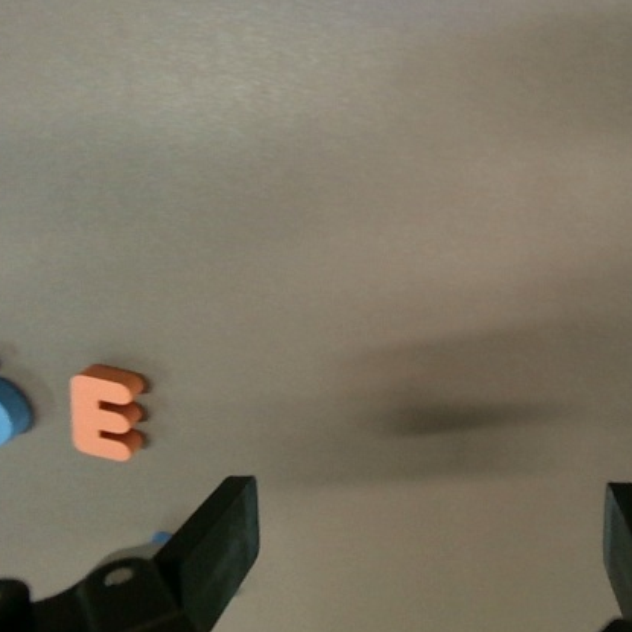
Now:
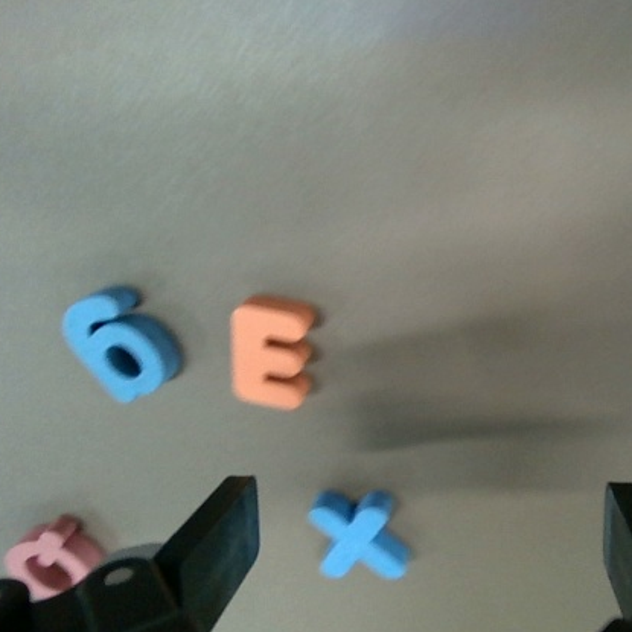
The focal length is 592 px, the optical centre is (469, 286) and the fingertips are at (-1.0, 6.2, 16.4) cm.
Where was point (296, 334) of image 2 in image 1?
[124, 399]
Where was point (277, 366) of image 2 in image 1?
[109, 424]
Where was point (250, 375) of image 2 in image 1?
[86, 432]
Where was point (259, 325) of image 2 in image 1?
[92, 390]
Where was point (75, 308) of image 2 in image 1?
out of view
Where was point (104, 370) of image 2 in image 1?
out of view
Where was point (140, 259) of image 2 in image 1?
out of view
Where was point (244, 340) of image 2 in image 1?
[80, 403]
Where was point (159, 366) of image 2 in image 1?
[9, 422]
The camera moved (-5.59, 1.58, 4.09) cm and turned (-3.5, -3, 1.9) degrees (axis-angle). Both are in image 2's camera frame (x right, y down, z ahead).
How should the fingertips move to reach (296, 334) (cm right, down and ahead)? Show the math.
Match in image 1: (124, 399)
Lens distortion: small
Corrected for the turn = (124, 399) rotated by (3.5, 3, -1.9) degrees = (171, 370)
Shift in x = 171 - 296 = -125 px
Pixels from centre = 171 - 469 = -298 px
Depth = (focal length · move right - pixels from centre · move ahead) / shift = (592 · (-5.59) - (-298) · 4.09) / (-125) = (-3309.28 - (-1218.82)) / (-125) = -2090.46 / (-125) = 16.7 cm
Right of the camera = (x - centre x) · depth / focal length = (296 - 469) · 16.7 / 592 = -4.9 cm
Down from the camera = (y - centre y) · depth / focal length = (334 - 286) · 16.7 / 592 = 1.4 cm
From the fingertips = (right, down, depth) - fingertips = (-4.9, 1.4, 16.7) - (-1.0, 6.2, 16.4) = (-3.9, -4.8, 0.3) cm
Between the fingers? no
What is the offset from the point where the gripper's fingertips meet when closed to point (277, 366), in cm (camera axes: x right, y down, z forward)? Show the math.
Match in image 1: (109, 424)
Lens distortion: small
Corrected for the turn = (109, 424) rotated by (3.5, 3, -1.9) degrees = (158, 394)
Shift in x = 158 - 277 = -119 px
Pixels from centre = 158 - 469 = -311 px
Depth = (focal length · move right - pixels from centre · move ahead) / shift = (592 · (-5.59) - (-311) · 4.09) / (-119) = (-3309.28 - (-1271.99)) / (-119) = -2037.29 / (-119) = 17.1 cm
Right of the camera = (x - centre x) · depth / focal length = (277 - 469) · 17.1 / 592 = -5.5 cm
Down from the camera = (y - centre y) · depth / focal length = (366 - 286) · 17.1 / 592 = 2.3 cm
From the fingertips = (right, down, depth) - fingertips = (-5.5, 2.3, 17.1) - (-1.0, 6.2, 16.4) = (-4.5, -3.9, 0.7) cm
Between the fingers? no
